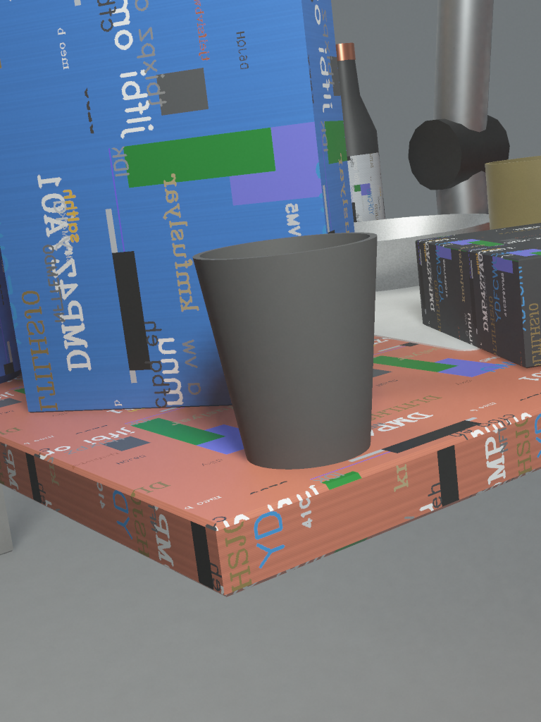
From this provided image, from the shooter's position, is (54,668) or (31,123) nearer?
(31,123)

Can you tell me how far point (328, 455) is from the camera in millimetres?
429

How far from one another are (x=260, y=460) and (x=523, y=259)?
0.196 meters

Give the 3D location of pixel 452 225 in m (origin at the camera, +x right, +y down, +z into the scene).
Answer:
(0.183, -0.137, 1.043)

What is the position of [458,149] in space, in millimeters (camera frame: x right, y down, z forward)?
(195, -219, 1076)

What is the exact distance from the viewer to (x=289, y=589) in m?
2.402

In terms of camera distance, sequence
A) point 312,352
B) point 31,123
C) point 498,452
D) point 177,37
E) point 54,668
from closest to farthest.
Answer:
point 312,352 < point 498,452 < point 177,37 < point 31,123 < point 54,668

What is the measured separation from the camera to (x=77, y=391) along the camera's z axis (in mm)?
581

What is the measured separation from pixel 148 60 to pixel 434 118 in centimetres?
64.3

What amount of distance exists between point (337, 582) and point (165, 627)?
1.354 ft

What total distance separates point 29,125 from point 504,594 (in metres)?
1.917

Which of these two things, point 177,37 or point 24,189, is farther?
point 24,189

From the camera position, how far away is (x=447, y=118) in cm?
109.3

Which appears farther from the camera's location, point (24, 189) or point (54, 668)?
point (54, 668)

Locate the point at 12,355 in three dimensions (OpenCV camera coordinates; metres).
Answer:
(-0.173, -0.004, 0.694)

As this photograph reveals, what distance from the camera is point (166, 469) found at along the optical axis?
452 millimetres

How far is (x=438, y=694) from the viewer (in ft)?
6.166

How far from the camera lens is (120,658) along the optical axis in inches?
85.18

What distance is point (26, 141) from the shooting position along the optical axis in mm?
556

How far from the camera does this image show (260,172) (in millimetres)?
519

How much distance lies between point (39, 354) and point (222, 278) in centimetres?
20.5

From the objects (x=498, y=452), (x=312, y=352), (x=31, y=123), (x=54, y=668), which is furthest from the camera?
(x=54, y=668)

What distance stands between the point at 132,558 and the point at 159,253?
226.4cm
